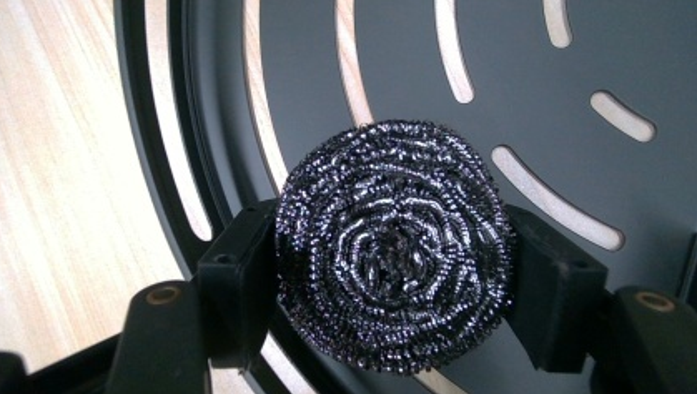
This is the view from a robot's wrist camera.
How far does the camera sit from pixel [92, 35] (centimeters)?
16.5 cm
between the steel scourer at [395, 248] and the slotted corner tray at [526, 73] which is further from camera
the slotted corner tray
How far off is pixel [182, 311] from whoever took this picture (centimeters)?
6.0 cm
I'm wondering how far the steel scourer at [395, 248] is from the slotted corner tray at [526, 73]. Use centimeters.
10.9 cm
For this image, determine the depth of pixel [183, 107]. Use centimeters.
15.4 cm
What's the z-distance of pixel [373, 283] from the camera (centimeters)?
6.5 cm
